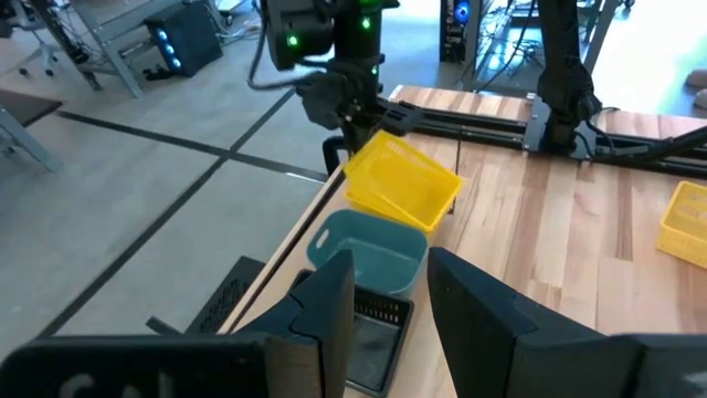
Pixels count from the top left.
How far past the fingertips, in the pointing direction, is the black basket at x=383, y=310? Reply in plain English.
Answer:
The gripper's remaining advance to be level with the black basket at x=383, y=310 is 28.8 centimeters.
Looking through the gripper camera, what's the vertical distance between the gripper's aim line and the black basket at x=383, y=310? Reply in plain English.
Answer:
In the tool frame, the up-or-down offset from the tool line to the black basket at x=383, y=310 is 23.1 centimeters down.
